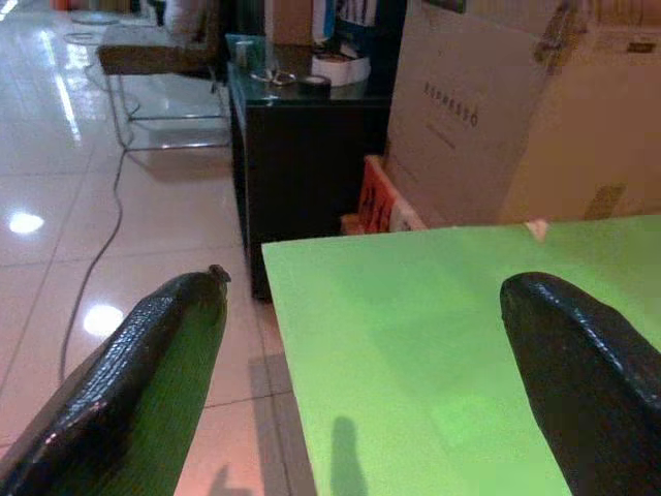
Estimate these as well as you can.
1. Which object, point (x=567, y=203) or point (x=614, y=111), has more distance to the camera?
Point (x=567, y=203)
2. How far is point (x=437, y=115) from where the picture was taken? Report lengths in m. Round it.
0.65 metres
3. Am I right that point (x=268, y=395) is closer to the camera than point (x=479, y=256), or not? (yes/no)
No
4. How much distance separates the camera from point (x=580, y=198)? Report lengths in m. Round it.
0.56 metres
5. How much distance separates the camera from point (x=257, y=225)? Report lengths in m. Round it.
0.96 metres
